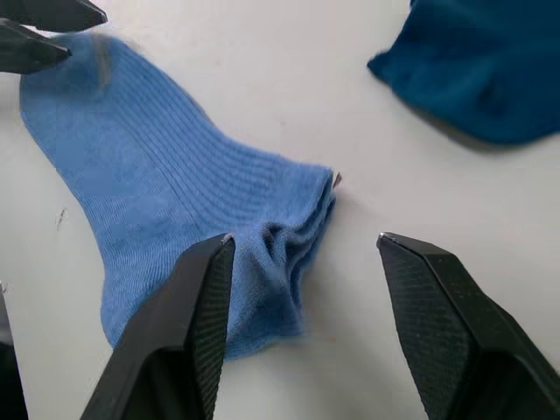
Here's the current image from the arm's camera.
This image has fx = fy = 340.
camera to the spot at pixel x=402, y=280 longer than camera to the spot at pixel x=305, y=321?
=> no
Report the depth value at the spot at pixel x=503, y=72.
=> 13.7 centimetres
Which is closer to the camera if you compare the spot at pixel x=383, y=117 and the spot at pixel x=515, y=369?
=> the spot at pixel x=515, y=369
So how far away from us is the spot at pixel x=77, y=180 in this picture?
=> 18.1 centimetres
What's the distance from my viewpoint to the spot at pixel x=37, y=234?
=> 19.0 centimetres
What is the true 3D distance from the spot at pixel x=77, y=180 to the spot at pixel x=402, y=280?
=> 17.1 centimetres
